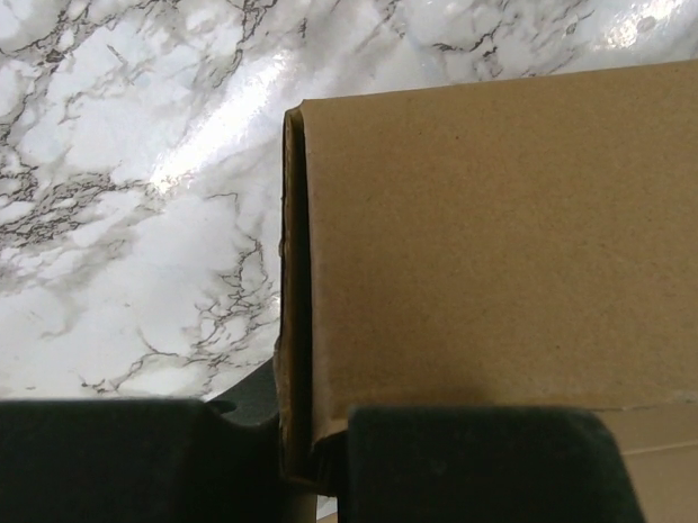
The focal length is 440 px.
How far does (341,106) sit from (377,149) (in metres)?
0.012

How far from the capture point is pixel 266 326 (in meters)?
0.256

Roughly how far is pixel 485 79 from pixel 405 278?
0.180 metres

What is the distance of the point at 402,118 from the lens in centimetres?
7.7

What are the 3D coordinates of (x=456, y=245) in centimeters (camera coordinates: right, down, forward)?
(1.6, -0.2, 6.6)

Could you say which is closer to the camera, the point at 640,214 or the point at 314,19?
the point at 640,214

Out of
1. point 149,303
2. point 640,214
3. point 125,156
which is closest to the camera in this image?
point 640,214

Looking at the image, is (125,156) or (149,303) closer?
(125,156)

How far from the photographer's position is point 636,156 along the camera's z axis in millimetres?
72

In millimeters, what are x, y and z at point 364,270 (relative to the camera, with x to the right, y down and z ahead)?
(2, 1, 64)

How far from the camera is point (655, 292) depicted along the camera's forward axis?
6.1cm

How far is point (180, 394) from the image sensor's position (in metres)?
0.273

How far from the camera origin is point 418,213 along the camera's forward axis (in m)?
0.068

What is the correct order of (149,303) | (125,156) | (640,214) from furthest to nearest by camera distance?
1. (149,303)
2. (125,156)
3. (640,214)

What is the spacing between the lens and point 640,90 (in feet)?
0.259

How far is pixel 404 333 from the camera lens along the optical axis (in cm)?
6.0

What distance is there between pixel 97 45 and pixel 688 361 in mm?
236

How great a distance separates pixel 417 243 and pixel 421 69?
164mm

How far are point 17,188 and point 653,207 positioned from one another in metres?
0.263

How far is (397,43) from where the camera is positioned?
19.9 cm

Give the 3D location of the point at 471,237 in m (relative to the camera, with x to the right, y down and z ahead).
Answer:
(0.018, -0.004, 0.066)

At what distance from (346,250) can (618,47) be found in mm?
209
